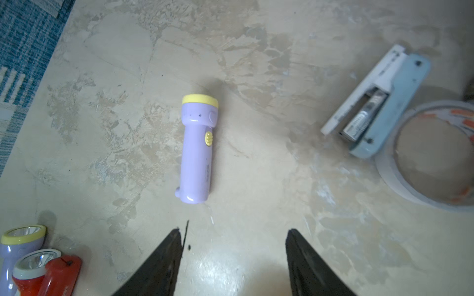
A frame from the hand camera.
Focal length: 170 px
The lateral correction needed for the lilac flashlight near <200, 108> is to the left.
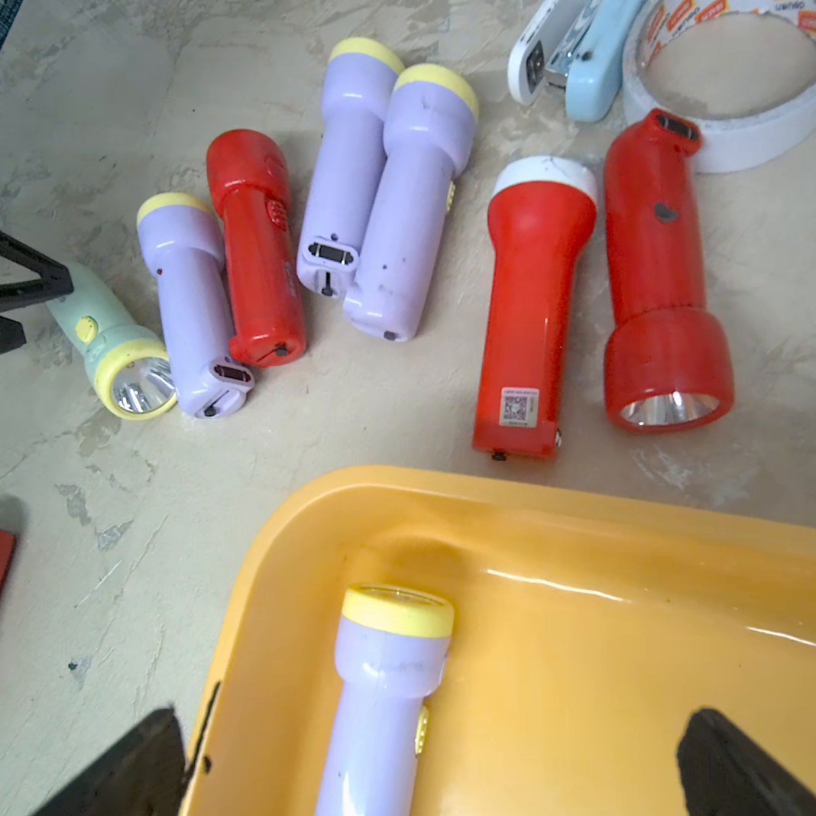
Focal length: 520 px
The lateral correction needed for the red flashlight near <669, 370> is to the right.
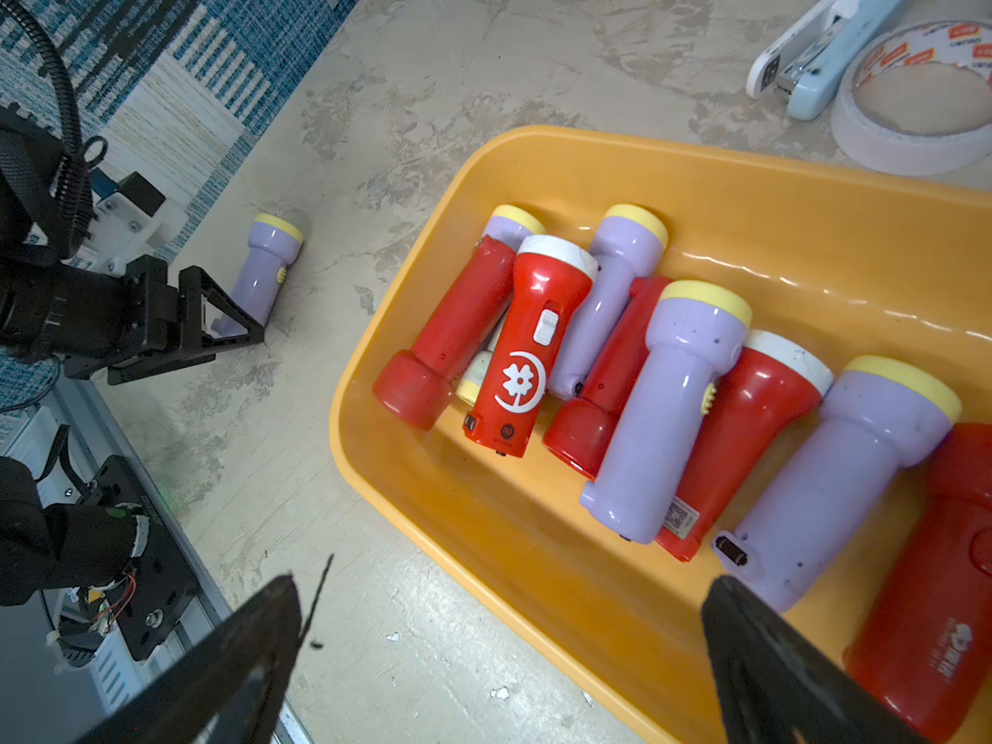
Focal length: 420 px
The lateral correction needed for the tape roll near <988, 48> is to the right.
